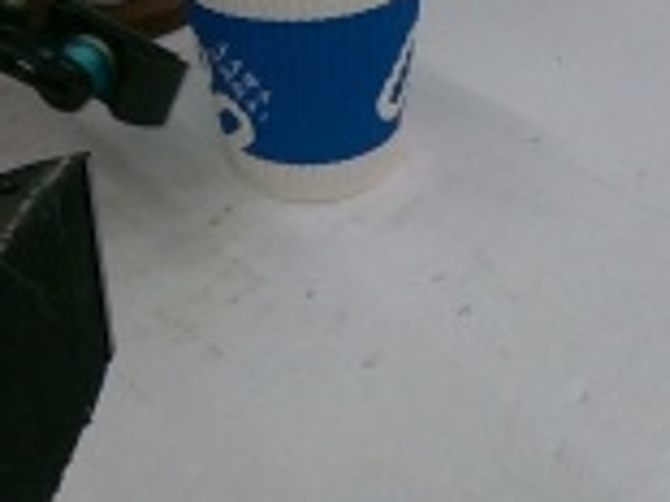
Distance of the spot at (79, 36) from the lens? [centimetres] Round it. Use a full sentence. The camera is separated from the spot at (79, 36) by 26 cm.
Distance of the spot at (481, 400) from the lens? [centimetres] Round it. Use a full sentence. The camera is separated from the spot at (481, 400) by 24 cm.
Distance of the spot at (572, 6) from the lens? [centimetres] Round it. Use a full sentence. The camera is separated from the spot at (572, 6) by 40 cm.
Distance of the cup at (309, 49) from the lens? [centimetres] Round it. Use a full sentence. The camera is separated from the cup at (309, 49) by 26 cm.
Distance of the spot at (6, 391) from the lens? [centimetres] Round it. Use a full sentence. The camera is separated from the spot at (6, 391) by 9 cm.
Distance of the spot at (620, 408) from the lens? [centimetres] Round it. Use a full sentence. The camera is separated from the spot at (620, 408) by 24 cm.
